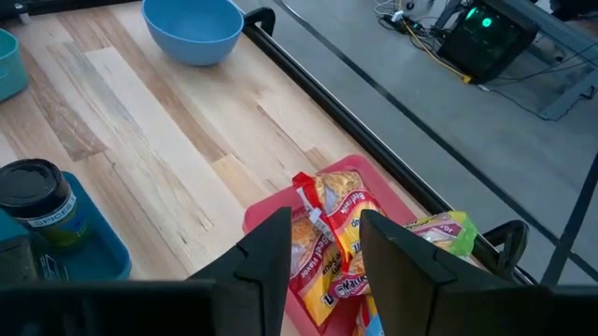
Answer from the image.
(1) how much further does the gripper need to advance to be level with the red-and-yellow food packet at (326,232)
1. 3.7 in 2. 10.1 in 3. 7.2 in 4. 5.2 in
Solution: 3. 7.2 in
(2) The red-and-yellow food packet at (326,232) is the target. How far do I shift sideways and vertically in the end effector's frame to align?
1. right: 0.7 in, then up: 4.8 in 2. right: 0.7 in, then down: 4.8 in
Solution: 2. right: 0.7 in, then down: 4.8 in
